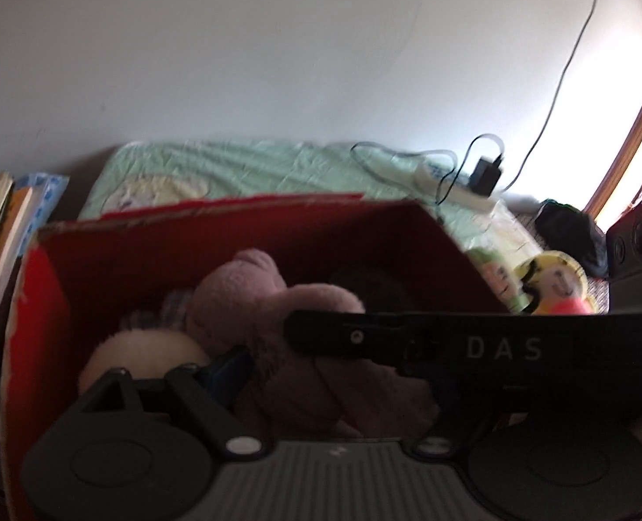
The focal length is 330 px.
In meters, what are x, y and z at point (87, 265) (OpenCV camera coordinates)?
(-0.155, 0.002, 0.175)

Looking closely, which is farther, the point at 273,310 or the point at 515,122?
the point at 515,122

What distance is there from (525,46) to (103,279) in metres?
0.889

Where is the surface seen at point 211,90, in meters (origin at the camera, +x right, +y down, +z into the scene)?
(-0.190, -0.290, 0.480)

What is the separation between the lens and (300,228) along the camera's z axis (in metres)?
0.235

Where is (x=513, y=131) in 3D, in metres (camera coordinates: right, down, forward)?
(0.514, -0.357, 0.724)

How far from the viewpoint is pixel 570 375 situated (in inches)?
2.44

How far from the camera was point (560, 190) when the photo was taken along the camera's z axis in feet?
3.174

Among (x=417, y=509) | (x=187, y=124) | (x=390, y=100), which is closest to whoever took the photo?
(x=417, y=509)

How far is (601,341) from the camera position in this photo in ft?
0.186

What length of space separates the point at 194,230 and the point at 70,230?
0.274 ft

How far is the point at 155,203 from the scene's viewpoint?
1.256ft

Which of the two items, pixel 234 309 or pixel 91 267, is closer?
pixel 234 309

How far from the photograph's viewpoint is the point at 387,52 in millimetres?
512

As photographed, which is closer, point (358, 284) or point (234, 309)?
point (234, 309)

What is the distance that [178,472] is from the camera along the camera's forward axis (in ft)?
0.157

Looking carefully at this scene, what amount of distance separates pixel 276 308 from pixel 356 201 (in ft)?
0.430

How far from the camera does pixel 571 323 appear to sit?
2.51 inches

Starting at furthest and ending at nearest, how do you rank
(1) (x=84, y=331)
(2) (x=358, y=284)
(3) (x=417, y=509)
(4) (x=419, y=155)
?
(4) (x=419, y=155), (2) (x=358, y=284), (1) (x=84, y=331), (3) (x=417, y=509)

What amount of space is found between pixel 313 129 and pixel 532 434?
2.025 feet

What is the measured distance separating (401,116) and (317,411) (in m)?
0.644

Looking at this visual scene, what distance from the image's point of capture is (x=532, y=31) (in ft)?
1.659

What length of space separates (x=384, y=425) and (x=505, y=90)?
82.2 cm
